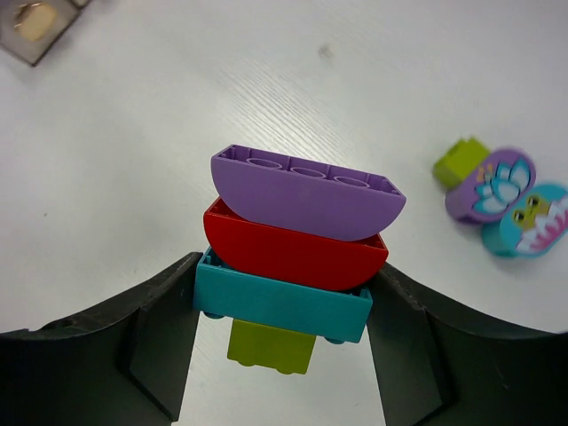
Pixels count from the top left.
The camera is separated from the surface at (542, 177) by 28.2 cm.
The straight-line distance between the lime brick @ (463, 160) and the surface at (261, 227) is 21.3 cm.
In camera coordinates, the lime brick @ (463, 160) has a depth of 26.3 cm.
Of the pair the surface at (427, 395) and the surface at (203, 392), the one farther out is the surface at (203, 392).
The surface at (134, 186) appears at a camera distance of 32.6 cm.
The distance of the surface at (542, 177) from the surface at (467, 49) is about 12.8 cm.
